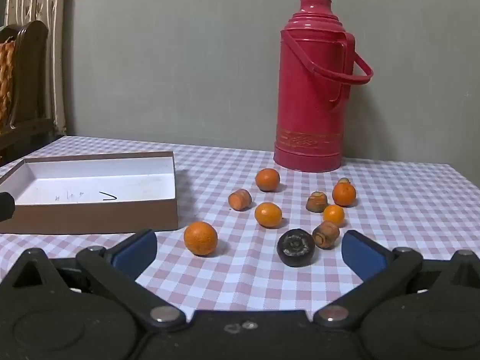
**Question:** How wide must the gripper open to fit around the dark round fruit near [296, 244], in cm? Answer in a sentence.
**Answer:** The dark round fruit near [296, 244] has a width of 4.1 cm.

**Question:** In terms of depth, which comes first from the camera: the small tan fruit near [239, 201] or the brownish fruit near [326, 233]? Answer in a sentence.
**Answer:** Of the small tan fruit near [239, 201] and the brownish fruit near [326, 233], the camera is closer to the brownish fruit.

**Question:** depth check: the brown box vs the dark round fruit near [296, 244], which is farther
Answer in a sentence.
**Answer:** Between the brown box and the dark round fruit near [296, 244], the object deeper in the scene is the brown box.

